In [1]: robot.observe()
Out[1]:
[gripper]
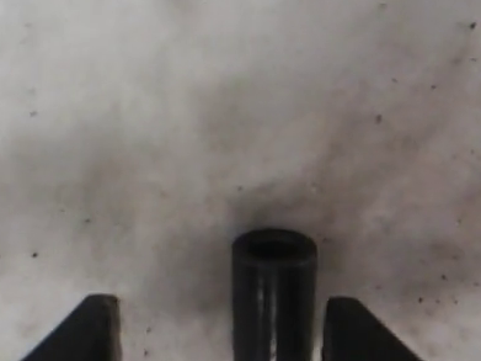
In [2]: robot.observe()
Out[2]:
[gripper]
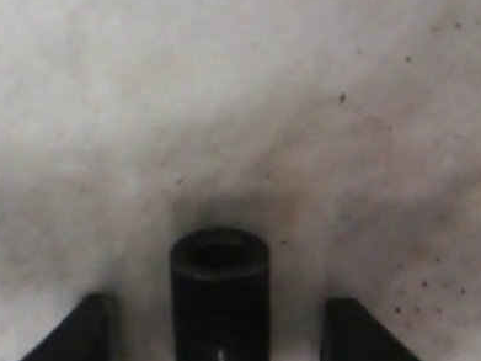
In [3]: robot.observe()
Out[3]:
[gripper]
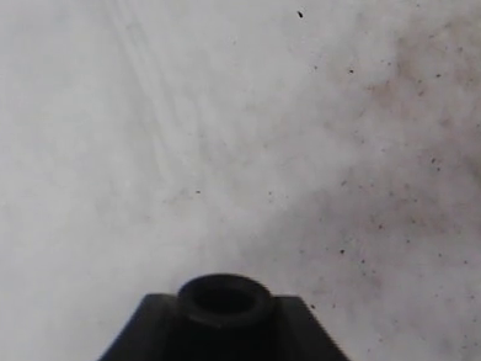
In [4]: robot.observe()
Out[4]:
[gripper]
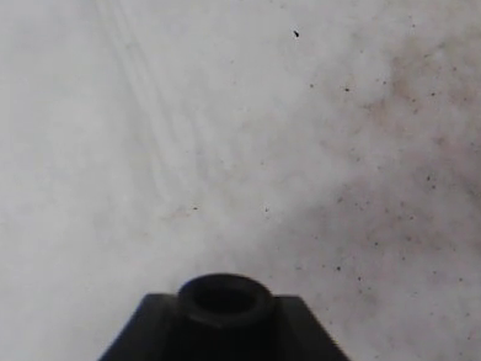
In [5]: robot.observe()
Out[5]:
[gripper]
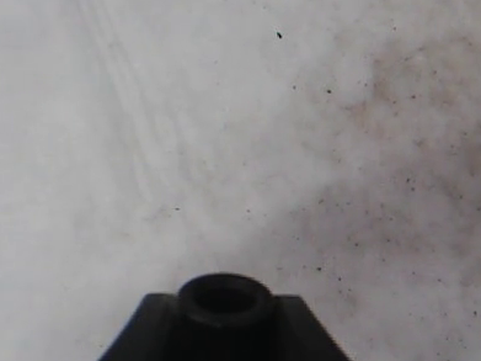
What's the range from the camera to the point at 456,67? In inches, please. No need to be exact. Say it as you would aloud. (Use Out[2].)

four inches

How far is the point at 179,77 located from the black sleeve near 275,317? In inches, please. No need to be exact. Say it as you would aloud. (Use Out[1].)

two inches

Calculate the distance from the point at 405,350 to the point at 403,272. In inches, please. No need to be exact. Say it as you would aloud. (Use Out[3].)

one inch

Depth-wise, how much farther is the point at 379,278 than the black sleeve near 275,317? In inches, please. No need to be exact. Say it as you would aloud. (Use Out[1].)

one inch

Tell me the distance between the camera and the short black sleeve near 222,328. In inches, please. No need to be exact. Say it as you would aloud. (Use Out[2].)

four inches

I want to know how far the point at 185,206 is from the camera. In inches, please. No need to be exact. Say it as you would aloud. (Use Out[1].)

five inches

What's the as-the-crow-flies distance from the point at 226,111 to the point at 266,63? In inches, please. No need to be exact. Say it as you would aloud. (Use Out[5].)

one inch

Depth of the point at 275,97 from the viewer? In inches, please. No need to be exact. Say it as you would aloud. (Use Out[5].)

ten inches

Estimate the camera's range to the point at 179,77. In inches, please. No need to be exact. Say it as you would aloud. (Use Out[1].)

five inches

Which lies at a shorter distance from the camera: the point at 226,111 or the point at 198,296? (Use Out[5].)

the point at 198,296

